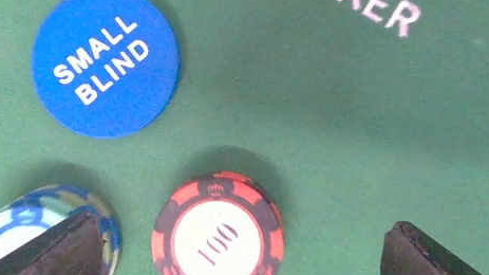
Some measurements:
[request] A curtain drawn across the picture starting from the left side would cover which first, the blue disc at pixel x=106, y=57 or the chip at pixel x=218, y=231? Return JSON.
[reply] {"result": "the blue disc"}
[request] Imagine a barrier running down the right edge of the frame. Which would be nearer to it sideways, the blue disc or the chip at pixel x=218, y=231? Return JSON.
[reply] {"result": "the chip"}
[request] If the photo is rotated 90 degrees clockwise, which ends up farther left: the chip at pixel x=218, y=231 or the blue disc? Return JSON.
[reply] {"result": "the chip"}
